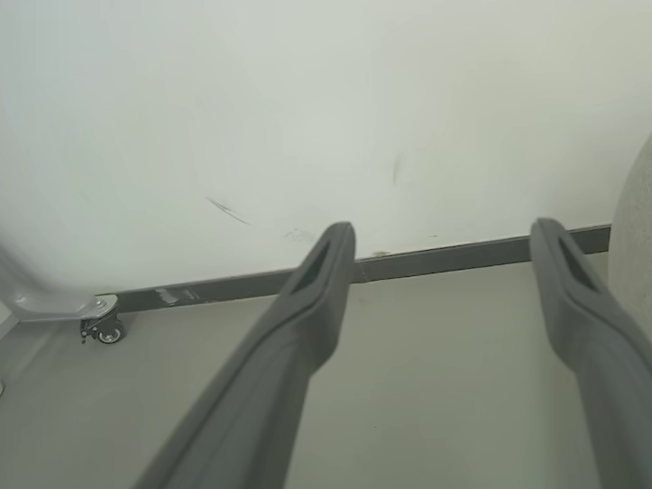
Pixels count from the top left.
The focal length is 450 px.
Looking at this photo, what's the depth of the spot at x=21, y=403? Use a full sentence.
From where the picture was taken, the spot at x=21, y=403 is about 31.5 in away.
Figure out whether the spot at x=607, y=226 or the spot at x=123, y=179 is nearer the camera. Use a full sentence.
Comparing the spot at x=123, y=179 and the spot at x=607, y=226, the smaller distance from the camera belongs to the spot at x=607, y=226.
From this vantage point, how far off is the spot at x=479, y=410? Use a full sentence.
Measured from the camera, the spot at x=479, y=410 is 18.3 in away.
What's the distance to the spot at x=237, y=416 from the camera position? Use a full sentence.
From the lens, the spot at x=237, y=416 is about 2.7 in away.
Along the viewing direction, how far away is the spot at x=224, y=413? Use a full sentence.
The depth of the spot at x=224, y=413 is 2.8 in.
